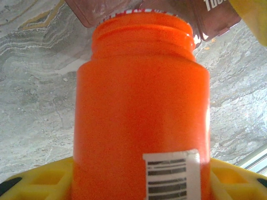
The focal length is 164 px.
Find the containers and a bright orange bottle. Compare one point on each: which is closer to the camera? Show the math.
Containers: at (216, 16), depth ≈ 9.2 cm
Bright orange bottle: at (141, 104), depth ≈ 5.8 cm
Depths: 5.8 < 9.2
Closer: bright orange bottle
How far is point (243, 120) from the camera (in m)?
0.18
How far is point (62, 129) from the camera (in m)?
0.14
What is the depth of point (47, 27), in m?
0.10
